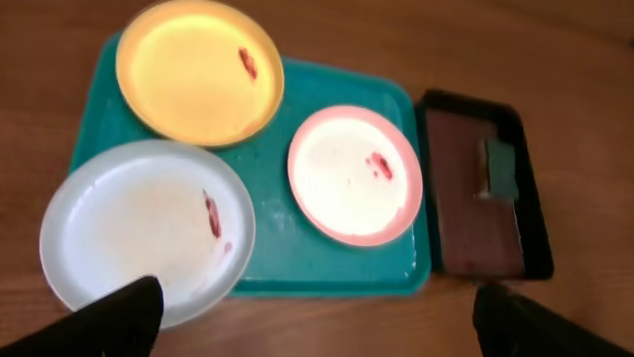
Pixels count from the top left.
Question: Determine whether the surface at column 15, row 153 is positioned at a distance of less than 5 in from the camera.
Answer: No.

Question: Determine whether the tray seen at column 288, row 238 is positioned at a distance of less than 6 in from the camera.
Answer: No.

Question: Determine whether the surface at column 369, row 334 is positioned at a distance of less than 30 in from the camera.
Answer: Yes.

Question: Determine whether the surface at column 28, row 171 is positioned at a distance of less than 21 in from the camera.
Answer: Yes.

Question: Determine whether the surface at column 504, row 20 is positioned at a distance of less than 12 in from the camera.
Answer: No.

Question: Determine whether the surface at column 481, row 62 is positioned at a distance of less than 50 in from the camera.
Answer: Yes.

